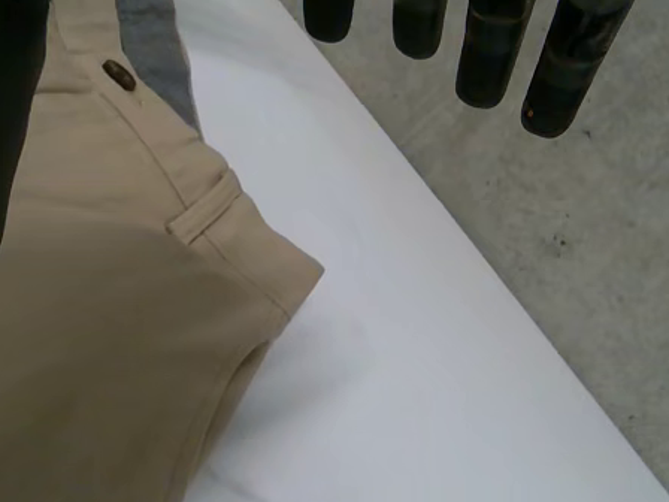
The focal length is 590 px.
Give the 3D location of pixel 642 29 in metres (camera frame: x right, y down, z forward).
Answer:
(0.300, -0.216, 0.594)

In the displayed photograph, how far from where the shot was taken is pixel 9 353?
196 millimetres

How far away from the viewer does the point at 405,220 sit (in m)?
0.575

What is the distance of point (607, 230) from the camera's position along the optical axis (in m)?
0.625

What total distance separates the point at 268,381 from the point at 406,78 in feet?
1.717

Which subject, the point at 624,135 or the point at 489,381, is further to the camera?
the point at 624,135

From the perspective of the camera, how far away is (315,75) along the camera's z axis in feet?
2.258

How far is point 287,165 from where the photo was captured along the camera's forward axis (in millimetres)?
467

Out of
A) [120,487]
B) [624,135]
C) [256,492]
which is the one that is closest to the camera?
[120,487]

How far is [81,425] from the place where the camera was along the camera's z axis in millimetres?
198

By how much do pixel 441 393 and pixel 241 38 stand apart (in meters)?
0.394

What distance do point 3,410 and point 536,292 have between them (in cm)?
58.4

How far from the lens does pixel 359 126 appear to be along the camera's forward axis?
67.4cm

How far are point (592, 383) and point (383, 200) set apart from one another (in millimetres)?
309

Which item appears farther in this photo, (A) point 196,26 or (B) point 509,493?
(A) point 196,26

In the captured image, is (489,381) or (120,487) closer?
(120,487)

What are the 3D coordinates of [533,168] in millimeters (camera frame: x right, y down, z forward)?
(216, -90, 656)

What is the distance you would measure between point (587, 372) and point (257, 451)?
1.628ft

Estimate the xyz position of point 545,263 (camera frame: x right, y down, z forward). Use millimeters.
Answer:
(231, 14, 658)

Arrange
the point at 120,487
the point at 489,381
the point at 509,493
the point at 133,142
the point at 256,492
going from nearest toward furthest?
the point at 120,487 < the point at 256,492 < the point at 133,142 < the point at 509,493 < the point at 489,381

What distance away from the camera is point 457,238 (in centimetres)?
66.3

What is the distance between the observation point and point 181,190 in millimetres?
289

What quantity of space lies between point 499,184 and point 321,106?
0.721 feet
